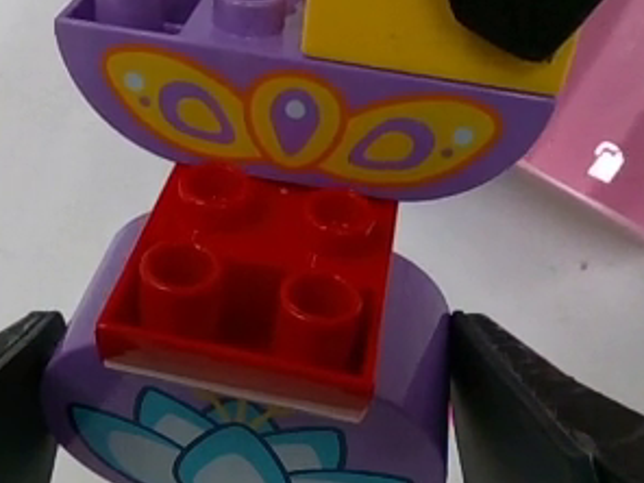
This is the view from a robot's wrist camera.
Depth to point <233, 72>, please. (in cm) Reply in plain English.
The camera is separated from point <233, 72> by 10.4 centimetres.
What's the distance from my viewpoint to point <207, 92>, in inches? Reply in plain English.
Point <207, 92> lies at roughly 4.2 inches from the camera.
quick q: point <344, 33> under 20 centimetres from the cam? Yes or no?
yes
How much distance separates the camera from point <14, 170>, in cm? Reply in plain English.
Looking through the camera, point <14, 170> is about 43.4 centimetres away.
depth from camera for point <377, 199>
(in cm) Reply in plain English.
Seen from the camera, point <377, 199> lies at a depth of 11.3 centimetres.
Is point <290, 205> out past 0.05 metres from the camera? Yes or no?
yes
